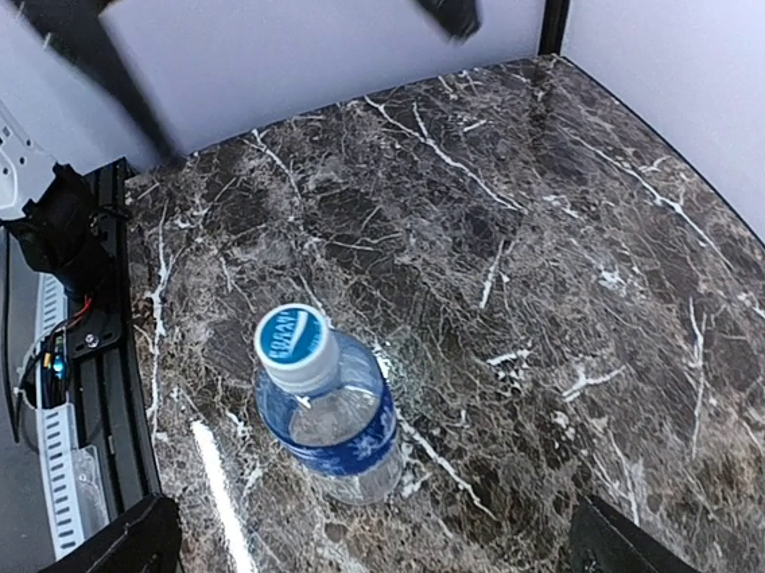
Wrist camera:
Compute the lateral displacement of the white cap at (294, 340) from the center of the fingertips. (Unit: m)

0.030 meters left

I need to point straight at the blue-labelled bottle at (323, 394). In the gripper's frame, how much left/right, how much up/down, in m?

0.021 meters left; 0.032 meters down

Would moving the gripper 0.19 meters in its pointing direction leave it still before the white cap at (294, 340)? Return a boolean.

False

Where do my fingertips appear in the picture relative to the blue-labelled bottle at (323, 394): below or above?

Below

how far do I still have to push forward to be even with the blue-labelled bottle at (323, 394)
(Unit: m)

0.091 meters

